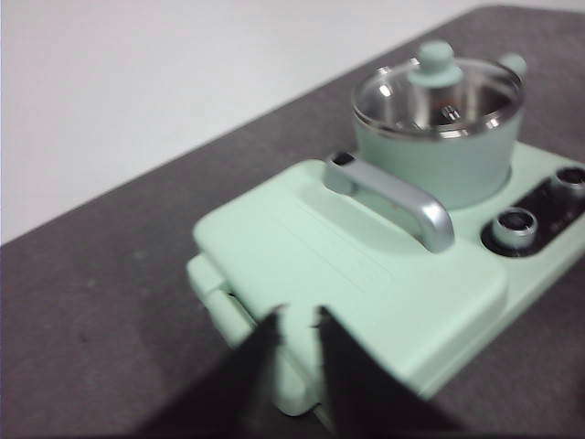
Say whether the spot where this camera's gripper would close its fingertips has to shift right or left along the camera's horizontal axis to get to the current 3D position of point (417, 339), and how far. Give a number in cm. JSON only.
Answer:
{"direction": "right", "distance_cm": 7.5}

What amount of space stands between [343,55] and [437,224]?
62.7cm

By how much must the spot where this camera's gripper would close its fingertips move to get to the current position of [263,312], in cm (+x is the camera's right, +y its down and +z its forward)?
(-2.8, 4.0, 19.1)

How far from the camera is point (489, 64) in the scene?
424 millimetres

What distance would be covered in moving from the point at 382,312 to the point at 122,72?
536 millimetres

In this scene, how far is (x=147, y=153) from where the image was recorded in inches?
27.11

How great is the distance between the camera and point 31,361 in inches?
17.11

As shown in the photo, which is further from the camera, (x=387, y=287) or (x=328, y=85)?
(x=328, y=85)

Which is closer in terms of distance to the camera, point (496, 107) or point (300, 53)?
point (496, 107)

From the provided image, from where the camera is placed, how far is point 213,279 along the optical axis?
363 millimetres

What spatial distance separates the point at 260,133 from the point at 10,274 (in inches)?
16.56

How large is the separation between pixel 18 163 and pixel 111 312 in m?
0.29

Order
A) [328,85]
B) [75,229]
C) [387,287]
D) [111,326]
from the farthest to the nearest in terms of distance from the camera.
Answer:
[328,85] > [75,229] > [111,326] > [387,287]

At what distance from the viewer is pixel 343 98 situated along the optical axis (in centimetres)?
76.1

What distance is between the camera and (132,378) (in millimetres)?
396

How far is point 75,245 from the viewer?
577mm

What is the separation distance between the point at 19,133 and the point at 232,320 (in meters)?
0.45

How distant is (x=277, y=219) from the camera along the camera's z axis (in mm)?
392

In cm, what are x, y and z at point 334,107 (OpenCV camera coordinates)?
(6.2, -20.0, 73.9)

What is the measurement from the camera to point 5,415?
15.33 inches

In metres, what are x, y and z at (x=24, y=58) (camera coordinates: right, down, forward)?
(-0.358, -0.211, 0.541)

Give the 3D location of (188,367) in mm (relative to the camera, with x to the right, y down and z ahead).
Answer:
(-104, 139, 393)

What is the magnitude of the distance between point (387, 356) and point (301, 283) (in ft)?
0.29

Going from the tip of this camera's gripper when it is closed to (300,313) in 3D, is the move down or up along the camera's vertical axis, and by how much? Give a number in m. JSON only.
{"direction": "down", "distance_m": 0.039}

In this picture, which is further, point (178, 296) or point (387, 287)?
point (178, 296)

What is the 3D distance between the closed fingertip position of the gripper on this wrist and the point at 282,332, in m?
0.18

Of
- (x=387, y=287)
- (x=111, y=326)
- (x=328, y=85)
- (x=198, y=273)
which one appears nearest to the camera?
(x=387, y=287)
